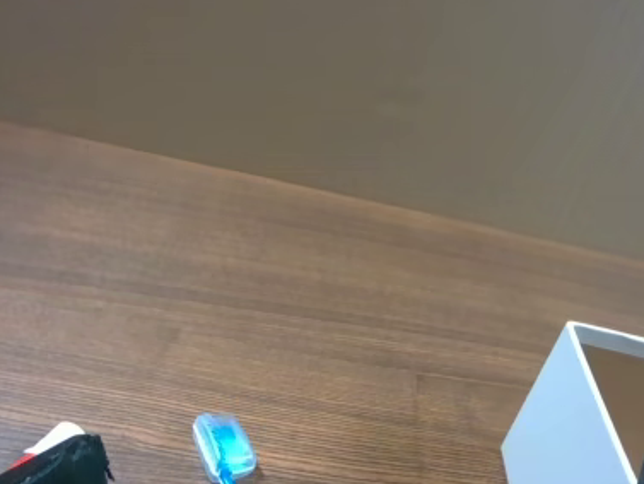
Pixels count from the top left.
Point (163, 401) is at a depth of 13 inches.
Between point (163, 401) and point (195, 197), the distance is 11 inches.
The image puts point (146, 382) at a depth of 13 inches.
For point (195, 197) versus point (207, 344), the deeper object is point (195, 197).
